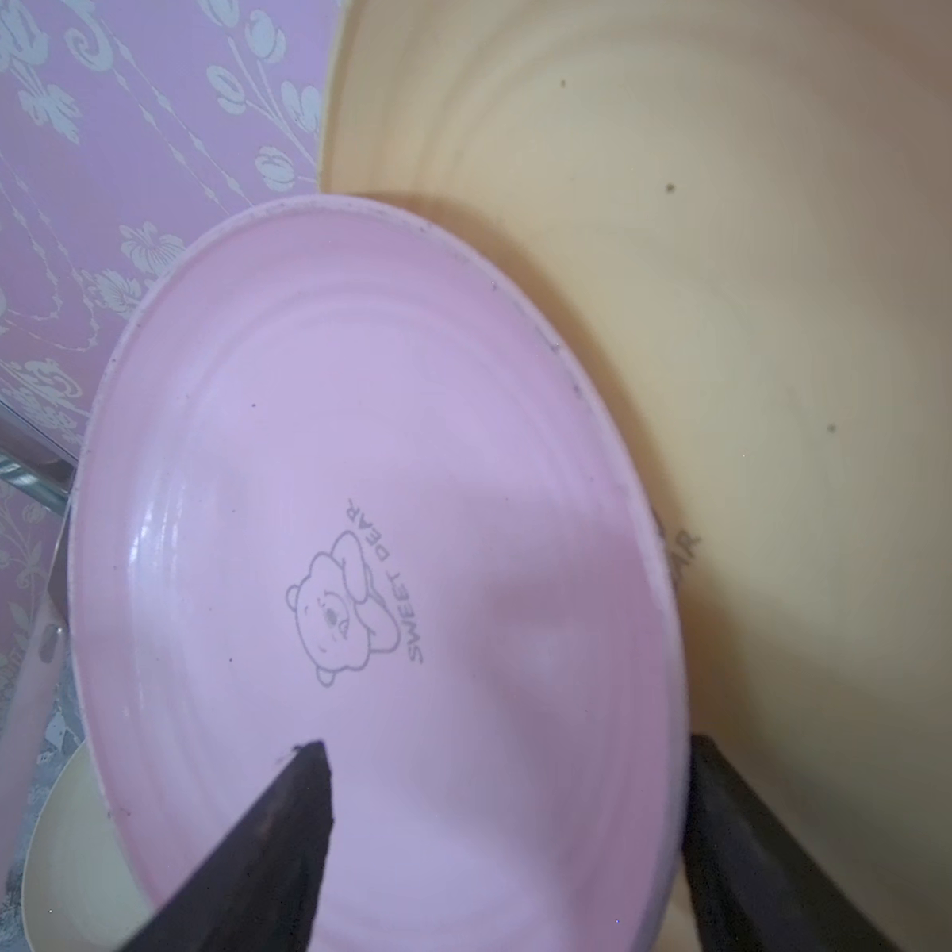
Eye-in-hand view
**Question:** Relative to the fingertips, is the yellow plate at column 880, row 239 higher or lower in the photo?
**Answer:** higher

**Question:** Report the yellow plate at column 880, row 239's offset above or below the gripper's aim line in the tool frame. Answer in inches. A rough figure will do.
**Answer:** 3 up

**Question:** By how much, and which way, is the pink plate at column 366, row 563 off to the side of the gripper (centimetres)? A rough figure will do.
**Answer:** 3 left

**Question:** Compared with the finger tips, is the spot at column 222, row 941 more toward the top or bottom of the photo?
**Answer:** bottom

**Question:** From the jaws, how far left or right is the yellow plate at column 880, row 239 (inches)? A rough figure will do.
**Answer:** 2 right

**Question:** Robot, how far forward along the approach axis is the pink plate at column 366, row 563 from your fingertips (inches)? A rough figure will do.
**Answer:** 2

